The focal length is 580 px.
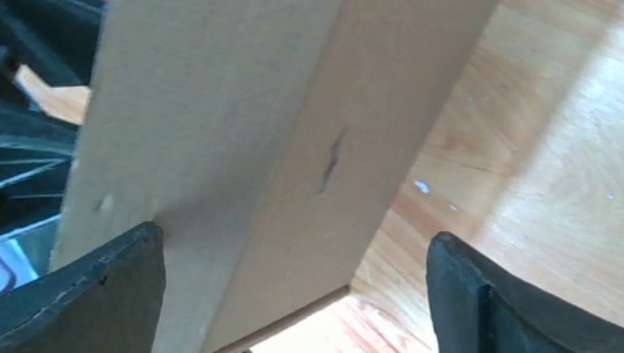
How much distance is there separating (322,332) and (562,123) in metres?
0.15

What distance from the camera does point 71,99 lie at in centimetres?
42.1

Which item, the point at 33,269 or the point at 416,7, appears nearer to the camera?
the point at 416,7

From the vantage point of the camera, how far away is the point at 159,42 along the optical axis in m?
0.12

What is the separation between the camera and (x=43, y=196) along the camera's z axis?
0.627 ft

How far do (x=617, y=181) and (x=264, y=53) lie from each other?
0.12 meters

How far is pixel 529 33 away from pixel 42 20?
16.0cm

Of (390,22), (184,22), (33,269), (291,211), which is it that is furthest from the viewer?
(33,269)

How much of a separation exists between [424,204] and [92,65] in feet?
0.44

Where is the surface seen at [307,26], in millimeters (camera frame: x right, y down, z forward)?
(-1, -35, 134)

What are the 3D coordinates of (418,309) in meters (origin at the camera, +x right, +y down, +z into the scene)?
(0.044, 0.054, 0.237)

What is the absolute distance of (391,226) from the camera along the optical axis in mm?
243

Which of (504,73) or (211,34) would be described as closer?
(211,34)

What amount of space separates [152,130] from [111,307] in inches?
1.67

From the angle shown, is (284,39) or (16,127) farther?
(16,127)

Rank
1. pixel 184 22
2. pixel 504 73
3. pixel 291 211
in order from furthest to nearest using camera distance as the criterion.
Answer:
1. pixel 504 73
2. pixel 291 211
3. pixel 184 22

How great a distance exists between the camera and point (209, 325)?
182mm

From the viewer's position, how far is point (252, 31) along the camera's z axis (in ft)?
0.42

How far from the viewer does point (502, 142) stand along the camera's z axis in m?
0.20

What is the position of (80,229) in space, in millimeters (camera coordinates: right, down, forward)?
(-58, 13, 147)

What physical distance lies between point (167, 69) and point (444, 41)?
97mm

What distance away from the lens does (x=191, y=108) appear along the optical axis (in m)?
0.14

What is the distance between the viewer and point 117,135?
0.14 m
